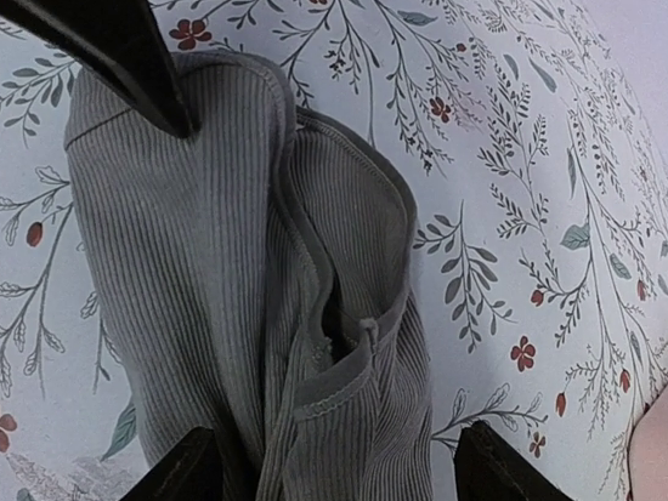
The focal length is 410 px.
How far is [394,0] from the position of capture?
0.701 ft

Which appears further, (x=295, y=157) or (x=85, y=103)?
(x=295, y=157)

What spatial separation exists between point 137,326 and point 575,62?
15.13 inches

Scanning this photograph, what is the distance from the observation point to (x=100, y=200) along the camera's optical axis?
4.20 inches

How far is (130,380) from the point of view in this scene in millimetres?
104

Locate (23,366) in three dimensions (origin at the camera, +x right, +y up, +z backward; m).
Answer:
(-0.094, -0.036, -0.098)

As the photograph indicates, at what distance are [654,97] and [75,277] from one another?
520 mm

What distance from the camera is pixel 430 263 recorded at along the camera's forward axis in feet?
0.55

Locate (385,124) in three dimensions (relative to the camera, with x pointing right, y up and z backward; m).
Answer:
(0.023, 0.057, -0.180)

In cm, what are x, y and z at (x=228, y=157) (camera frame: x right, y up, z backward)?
(-2.7, 2.4, -10.3)

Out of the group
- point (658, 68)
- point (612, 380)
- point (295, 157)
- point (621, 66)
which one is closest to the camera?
point (295, 157)

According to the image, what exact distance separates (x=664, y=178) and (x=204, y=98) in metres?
0.44

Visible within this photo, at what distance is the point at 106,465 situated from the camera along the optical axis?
10.0 cm

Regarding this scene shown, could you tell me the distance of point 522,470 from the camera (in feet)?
0.22

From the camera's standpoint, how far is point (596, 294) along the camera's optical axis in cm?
21.4

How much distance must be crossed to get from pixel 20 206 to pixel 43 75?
0.179 ft

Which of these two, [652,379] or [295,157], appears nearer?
[295,157]

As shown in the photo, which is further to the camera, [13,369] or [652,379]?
[652,379]

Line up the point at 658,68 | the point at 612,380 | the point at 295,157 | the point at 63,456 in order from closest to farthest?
the point at 63,456, the point at 295,157, the point at 612,380, the point at 658,68

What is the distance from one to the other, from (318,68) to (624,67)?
412 mm

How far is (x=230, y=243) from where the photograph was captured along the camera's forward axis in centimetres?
10.4

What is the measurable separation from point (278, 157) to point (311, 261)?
3.4 centimetres

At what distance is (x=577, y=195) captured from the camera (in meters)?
0.23
